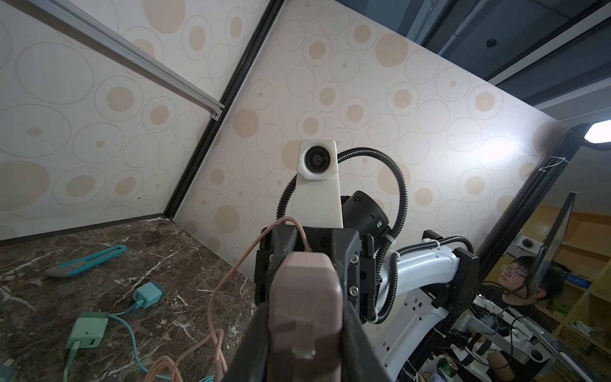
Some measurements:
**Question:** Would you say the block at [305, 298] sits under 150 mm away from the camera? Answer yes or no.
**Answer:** yes

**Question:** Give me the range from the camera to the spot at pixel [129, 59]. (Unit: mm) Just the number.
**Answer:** 437

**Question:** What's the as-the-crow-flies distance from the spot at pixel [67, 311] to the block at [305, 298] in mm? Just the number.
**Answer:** 531

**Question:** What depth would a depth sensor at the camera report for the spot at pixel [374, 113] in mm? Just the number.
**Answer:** 734

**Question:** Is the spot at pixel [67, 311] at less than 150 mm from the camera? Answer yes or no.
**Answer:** no

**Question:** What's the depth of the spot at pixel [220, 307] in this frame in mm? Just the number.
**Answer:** 569

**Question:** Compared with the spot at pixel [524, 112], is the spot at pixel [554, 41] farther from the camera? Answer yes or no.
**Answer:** yes

